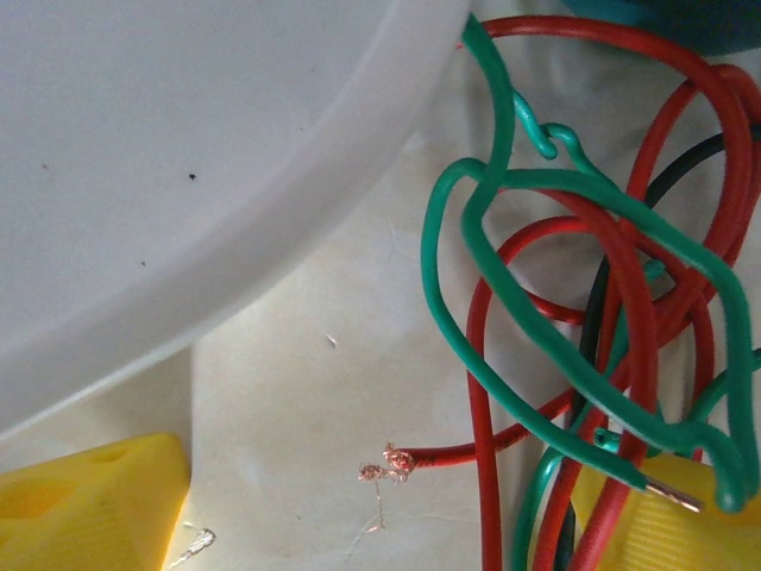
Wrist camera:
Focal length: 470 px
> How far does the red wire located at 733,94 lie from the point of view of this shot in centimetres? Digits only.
8.7
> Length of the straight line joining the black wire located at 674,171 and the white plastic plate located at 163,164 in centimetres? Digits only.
11.0
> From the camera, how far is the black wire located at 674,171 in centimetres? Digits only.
9.9
